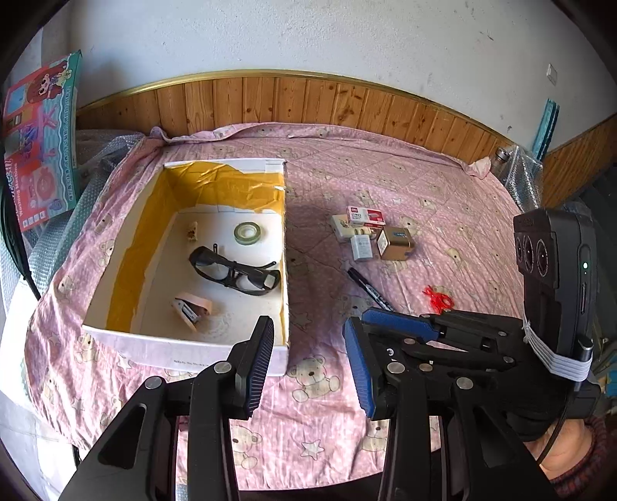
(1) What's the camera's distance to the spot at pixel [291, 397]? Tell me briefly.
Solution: The distance from the camera to the spot at pixel [291, 397] is 0.260 m.
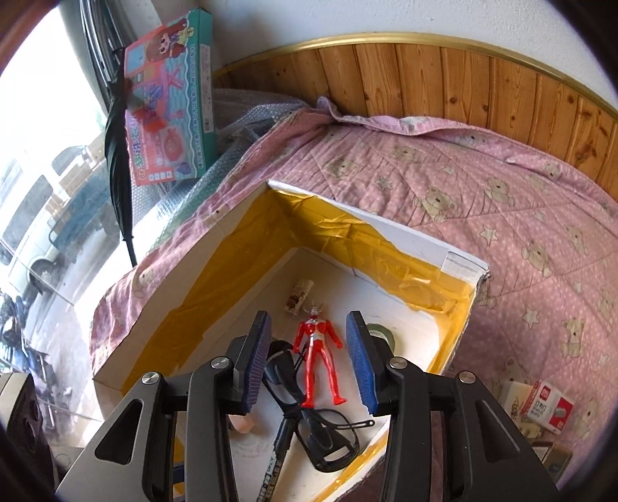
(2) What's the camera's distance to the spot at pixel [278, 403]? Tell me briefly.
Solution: The distance from the camera to the spot at pixel [278, 403] is 0.212 m.
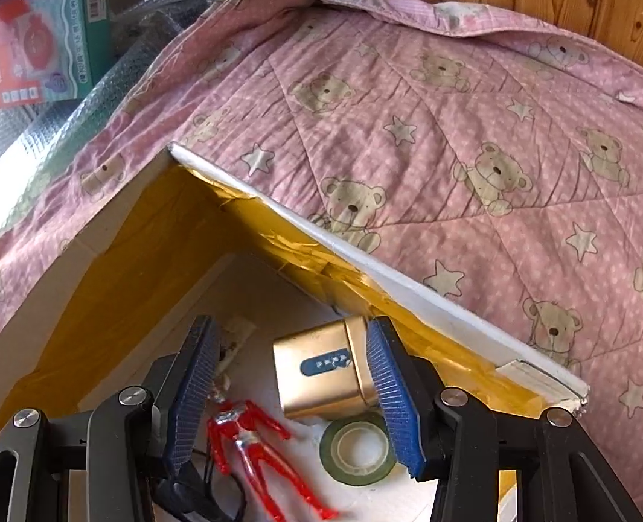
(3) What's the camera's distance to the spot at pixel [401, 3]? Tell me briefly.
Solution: The distance from the camera to the spot at pixel [401, 3] is 0.364 m.
